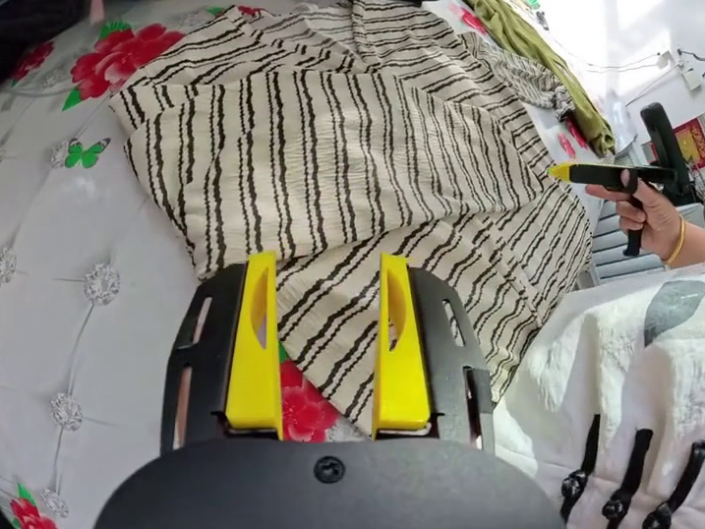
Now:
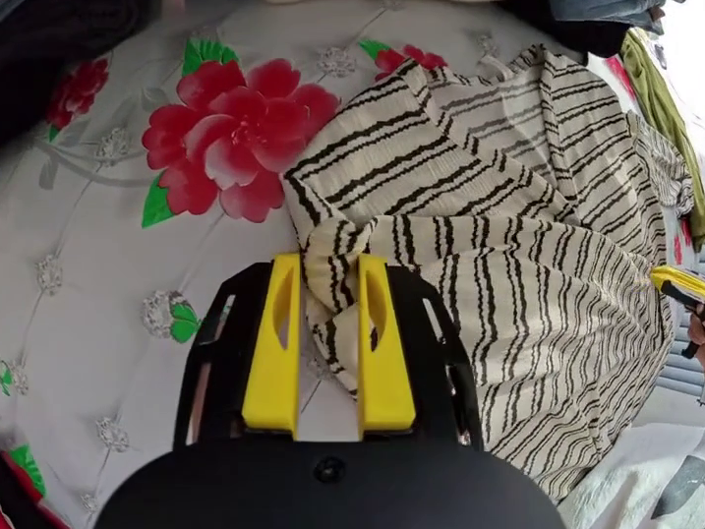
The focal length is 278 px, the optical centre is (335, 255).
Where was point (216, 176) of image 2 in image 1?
[110, 78]
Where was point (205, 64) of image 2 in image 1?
[113, 32]
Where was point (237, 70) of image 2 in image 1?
[130, 32]
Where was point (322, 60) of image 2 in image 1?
[181, 20]
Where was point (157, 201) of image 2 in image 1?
[73, 96]
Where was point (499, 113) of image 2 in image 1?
[304, 27]
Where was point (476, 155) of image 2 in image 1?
[281, 48]
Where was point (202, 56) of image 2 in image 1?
[111, 29]
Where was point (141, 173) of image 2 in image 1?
[66, 86]
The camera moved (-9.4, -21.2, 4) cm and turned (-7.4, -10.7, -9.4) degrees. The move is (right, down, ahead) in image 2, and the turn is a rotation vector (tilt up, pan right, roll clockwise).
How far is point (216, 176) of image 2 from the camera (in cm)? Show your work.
Same point in image 1: (110, 78)
Lens distortion: too large to triangulate
Estimated depth ≈ 18.7 cm
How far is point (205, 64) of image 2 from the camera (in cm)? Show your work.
Same point in image 1: (113, 32)
Lens distortion: too large to triangulate
Estimated depth ≈ 19.0 cm
